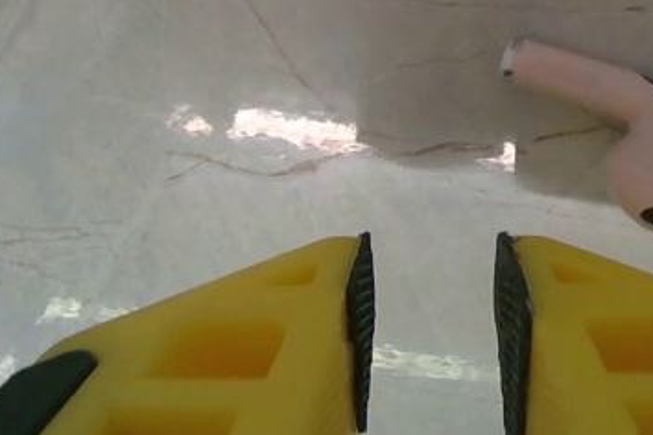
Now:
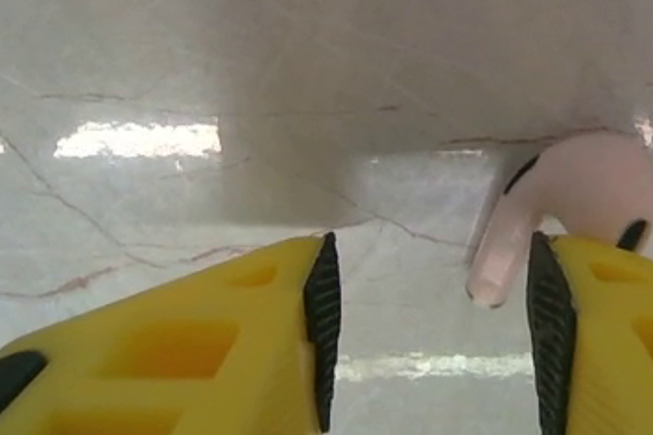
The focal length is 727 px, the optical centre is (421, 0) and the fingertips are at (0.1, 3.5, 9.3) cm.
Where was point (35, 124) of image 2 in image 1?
[286, 3]
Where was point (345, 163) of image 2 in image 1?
[571, 64]
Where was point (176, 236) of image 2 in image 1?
[404, 128]
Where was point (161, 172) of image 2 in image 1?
[396, 60]
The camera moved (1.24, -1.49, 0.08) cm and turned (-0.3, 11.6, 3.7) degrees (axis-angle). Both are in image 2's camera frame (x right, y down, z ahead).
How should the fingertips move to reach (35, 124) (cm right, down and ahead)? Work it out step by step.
Match in image 1: (286, 3)
Lens distortion: small
Corrected for the turn = (286, 3) rotated by (0.3, -11.6, -3.7) degrees = (126, 13)
Disparity in y = 13 - 124 = -111 px
Pixels from centre = 13 - 0 = 13 px
Depth = (focal length * move down - pixels from centre * move ahead) / disparity = (727 * (-1.49) - 13 * 0.08) / (-111) = (-1083.23 - 1.04) / (-111) = -1084.27 / (-111) = 9.8 cm
Right of the camera = (x - centre x) * depth / focal length = (35 - 421) * 9.8 / 727 = -5.2 cm
Down from the camera = (y - centre y) * depth / focal length = (124 - 0) * 9.8 / 727 = 1.7 cm
Offset = (right, down, depth) - fingertips = (-5.2, 1.7, 9.8) - (0.1, 3.5, 9.3) = (-5.3, -1.8, 0.5) cm
Is that point where the fingertips would close? no
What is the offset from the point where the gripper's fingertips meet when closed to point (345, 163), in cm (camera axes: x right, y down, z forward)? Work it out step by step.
Match in image 1: (571, 64)
Lens distortion: small
Corrected for the turn = (571, 64) rotated by (0.3, -11.6, -3.7) degrees = (425, 54)
Disparity in y = 54 - 163 = -109 px
Pixels from centre = 54 - 0 = 54 px
Depth = (focal length * move down - pixels from centre * move ahead) / disparity = (727 * (-1.49) - 54 * 0.08) / (-109) = (-1083.23 - 4.32) / (-109) = -1087.55 / (-109) = 10.0 cm
Right of the camera = (x - centre x) * depth / focal length = (345 - 421) * 10.0 / 727 = -1.0 cm
Down from the camera = (y - centre y) * depth / focal length = (163 - 0) * 10.0 / 727 = 2.2 cm
Offset = (right, down, depth) - fingertips = (-1.0, 2.2, 10.0) - (0.1, 3.5, 9.3) = (-1.1, -1.3, 0.7) cm
Is that point where the fingertips would close? maybe
